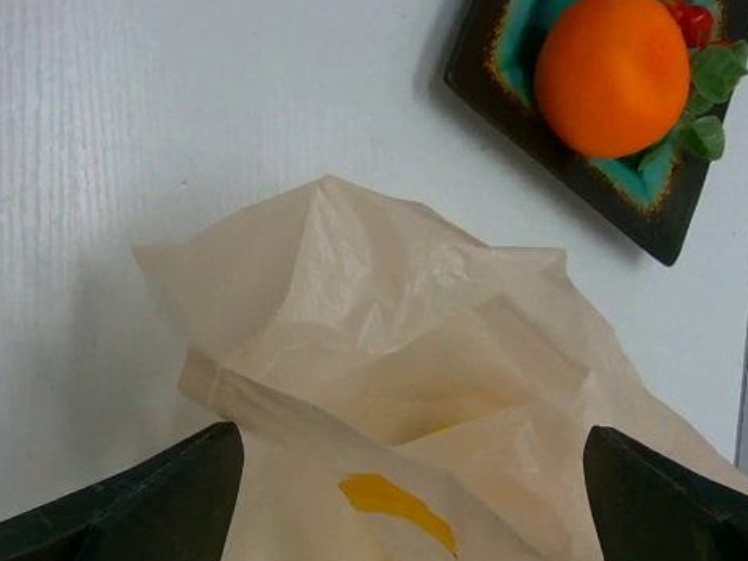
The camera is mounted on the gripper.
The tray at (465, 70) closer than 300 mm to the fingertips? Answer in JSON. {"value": true}
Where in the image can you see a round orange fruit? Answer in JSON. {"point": [612, 72]}
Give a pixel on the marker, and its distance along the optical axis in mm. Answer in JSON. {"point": null, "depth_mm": null}
